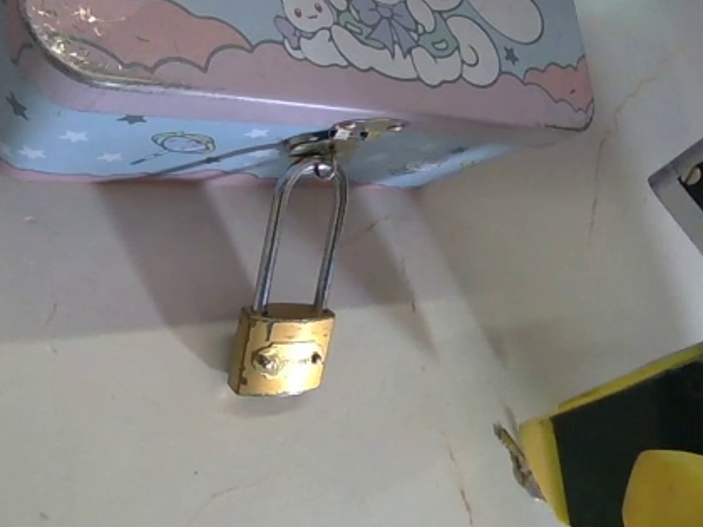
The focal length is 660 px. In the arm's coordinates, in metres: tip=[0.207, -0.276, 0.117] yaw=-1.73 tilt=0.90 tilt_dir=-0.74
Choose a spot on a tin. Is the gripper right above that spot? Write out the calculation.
Tin: at (251, 27)
Spot straight below the gripper: (79, 459)
Error right in the image ≈ 0.007 m
Error up in the image ≈ 0.092 m
Image right, in the arm's axes = (cos(yaw), sin(yaw)) = (cos(-1.73), sin(-1.73)) = (-0.159, -0.987)
Image up, in the arm's axes = (-sin(yaw), cos(yaw)) = (0.987, -0.159)
Move = error right × image right + error up × image up = 0.007 × (-0.159, -0.987) + 0.092 × (0.987, -0.159) = (0.090, -0.022) m
New position = tip + move = (0.207, -0.276) + (0.090, -0.022) = (0.297, -0.298) m
Length of the move = √(0.090² + (-0.022)²) = 0.093 m
Lined up (within 0.02 m)? 0.093 ≥ 0.02, so no
